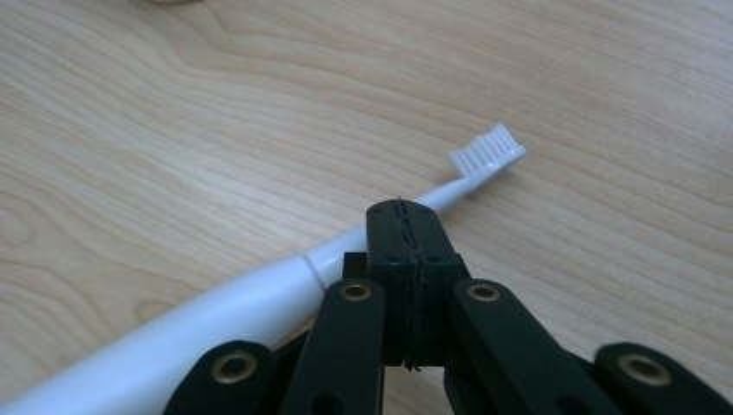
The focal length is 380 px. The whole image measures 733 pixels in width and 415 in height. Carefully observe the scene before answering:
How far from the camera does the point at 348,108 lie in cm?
15.6

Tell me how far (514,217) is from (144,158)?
14.5 centimetres

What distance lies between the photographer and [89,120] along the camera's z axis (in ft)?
0.53

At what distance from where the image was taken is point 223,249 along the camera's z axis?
133 millimetres

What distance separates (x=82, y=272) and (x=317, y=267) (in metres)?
0.09

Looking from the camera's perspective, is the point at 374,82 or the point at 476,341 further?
the point at 374,82

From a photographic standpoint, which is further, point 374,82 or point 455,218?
point 374,82

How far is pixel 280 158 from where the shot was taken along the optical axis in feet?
0.48

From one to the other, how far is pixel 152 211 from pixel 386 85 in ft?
0.34

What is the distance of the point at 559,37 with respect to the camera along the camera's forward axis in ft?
0.54

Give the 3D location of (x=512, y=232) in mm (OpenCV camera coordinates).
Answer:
(51, 9, 130)

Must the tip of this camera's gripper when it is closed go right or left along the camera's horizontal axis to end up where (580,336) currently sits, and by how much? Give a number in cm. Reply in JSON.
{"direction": "right", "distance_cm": 5.7}

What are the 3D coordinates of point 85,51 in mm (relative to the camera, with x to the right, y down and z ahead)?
(-134, -75, 178)

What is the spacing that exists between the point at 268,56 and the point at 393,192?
0.09 metres

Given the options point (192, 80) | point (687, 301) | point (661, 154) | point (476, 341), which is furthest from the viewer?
point (192, 80)

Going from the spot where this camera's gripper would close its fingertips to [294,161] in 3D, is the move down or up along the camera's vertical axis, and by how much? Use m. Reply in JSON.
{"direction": "up", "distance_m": 0.024}

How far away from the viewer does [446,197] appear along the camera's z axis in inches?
5.18

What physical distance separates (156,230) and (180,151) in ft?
0.11

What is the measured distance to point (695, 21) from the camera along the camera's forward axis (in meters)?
0.17

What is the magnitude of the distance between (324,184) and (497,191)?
6.4 cm

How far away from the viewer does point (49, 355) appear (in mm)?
121

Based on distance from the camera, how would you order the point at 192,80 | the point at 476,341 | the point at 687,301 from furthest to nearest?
the point at 192,80, the point at 687,301, the point at 476,341

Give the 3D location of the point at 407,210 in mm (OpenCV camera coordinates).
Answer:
(11, 1, 96)

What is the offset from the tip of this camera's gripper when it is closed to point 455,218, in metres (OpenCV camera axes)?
(0.023, -0.002, 0.021)

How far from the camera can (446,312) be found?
7.6 centimetres

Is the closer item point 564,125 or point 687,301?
point 687,301

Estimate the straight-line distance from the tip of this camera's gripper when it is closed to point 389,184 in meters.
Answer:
0.03
